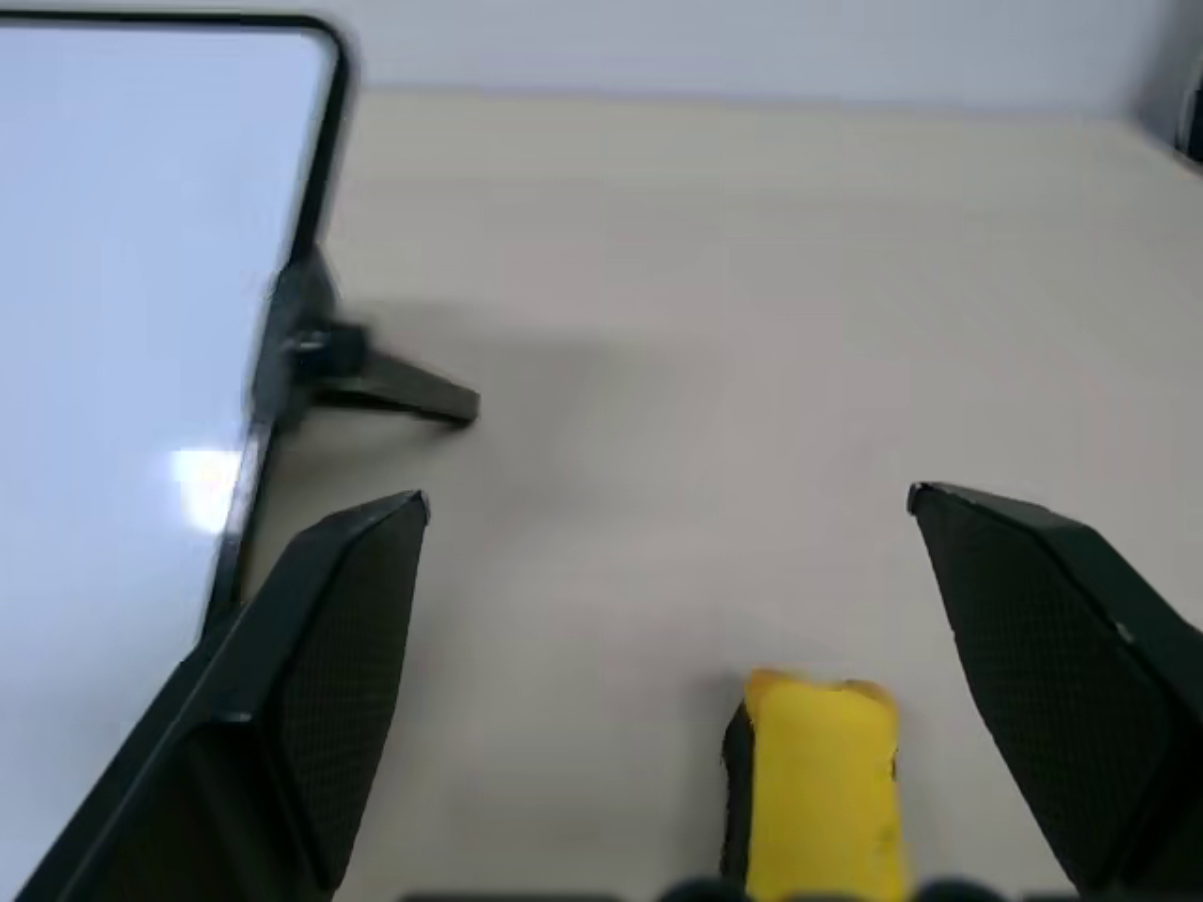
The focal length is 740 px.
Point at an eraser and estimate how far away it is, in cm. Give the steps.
Pixel: (820, 780)
Edge pixels: (726, 785), (895, 785)
Size in the image = 895 - 726 = 169 px
Real size ~ 3.8 cm
Distance = focal length * real size / size in the image = 740 * 3.8 / 169 = 16.6 cm
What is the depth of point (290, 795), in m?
0.06
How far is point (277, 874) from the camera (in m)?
0.07
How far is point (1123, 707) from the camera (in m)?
0.06
